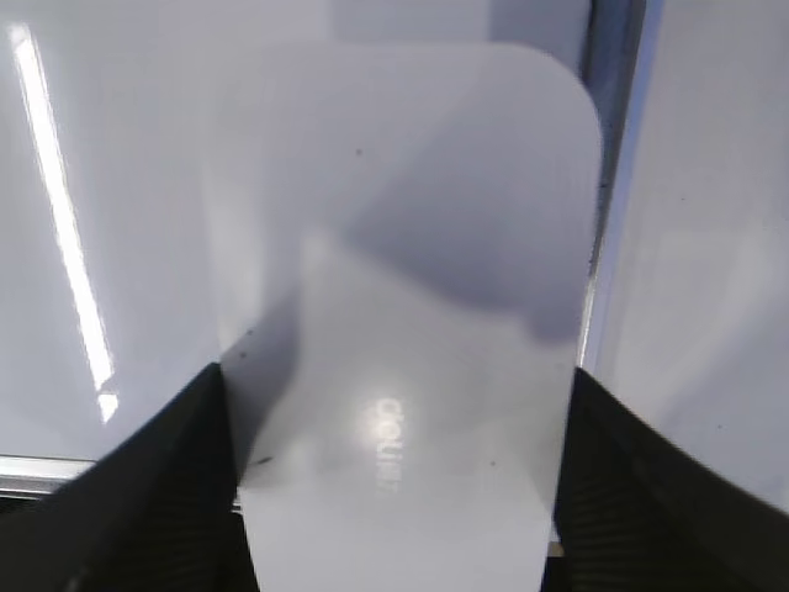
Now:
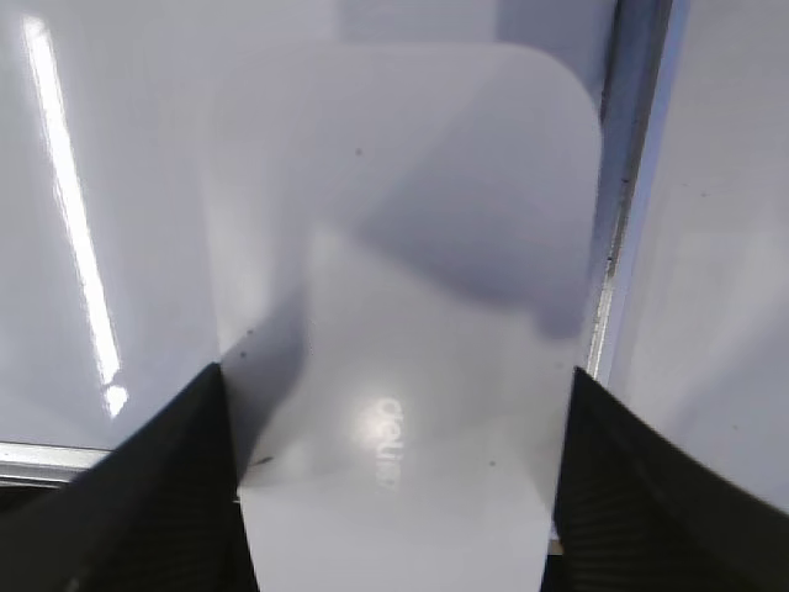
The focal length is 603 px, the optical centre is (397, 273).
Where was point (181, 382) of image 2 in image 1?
[172, 389]
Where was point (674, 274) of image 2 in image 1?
[654, 275]
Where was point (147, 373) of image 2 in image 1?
[138, 379]
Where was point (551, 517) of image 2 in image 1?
on the gripper
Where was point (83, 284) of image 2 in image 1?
[73, 292]
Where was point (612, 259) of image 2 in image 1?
[592, 262]
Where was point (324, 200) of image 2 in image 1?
[302, 204]
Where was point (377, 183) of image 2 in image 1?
[352, 187]
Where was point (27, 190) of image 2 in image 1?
[18, 200]
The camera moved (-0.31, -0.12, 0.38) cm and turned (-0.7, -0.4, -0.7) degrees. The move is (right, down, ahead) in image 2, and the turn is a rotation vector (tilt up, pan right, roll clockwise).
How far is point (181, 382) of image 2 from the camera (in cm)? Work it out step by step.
In image 1: (172, 389)
Lens distortion: small
With the camera's turn undone = (172, 389) rotated by (0.7, 0.4, 0.7) degrees = (176, 378)
Disparity in x = 176 - 181 = -5 px, too small to triangulate
Estimated depth ≈ 23.5 cm
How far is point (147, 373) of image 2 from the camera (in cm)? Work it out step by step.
In image 1: (138, 379)
Lens distortion: small
With the camera's turn undone = (138, 379) rotated by (0.7, 0.4, 0.7) degrees = (142, 368)
Disparity in x = 142 - 147 = -5 px, too small to triangulate
Estimated depth ≈ 23.4 cm
